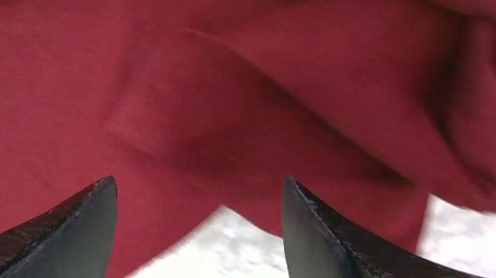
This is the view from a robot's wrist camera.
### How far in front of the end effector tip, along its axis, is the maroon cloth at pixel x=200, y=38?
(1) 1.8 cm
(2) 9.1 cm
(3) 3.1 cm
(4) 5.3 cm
4

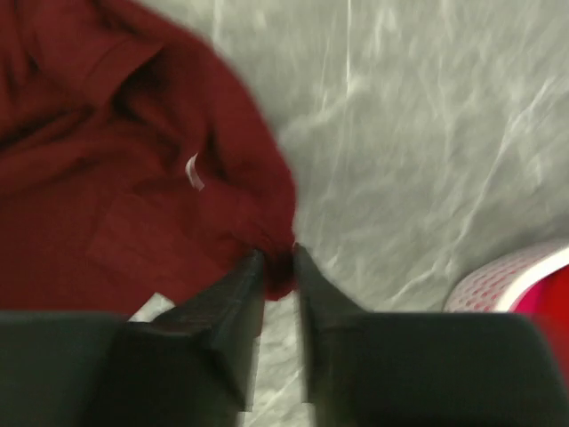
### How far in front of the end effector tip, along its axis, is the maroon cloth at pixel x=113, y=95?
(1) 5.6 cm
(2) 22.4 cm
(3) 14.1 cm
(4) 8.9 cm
3

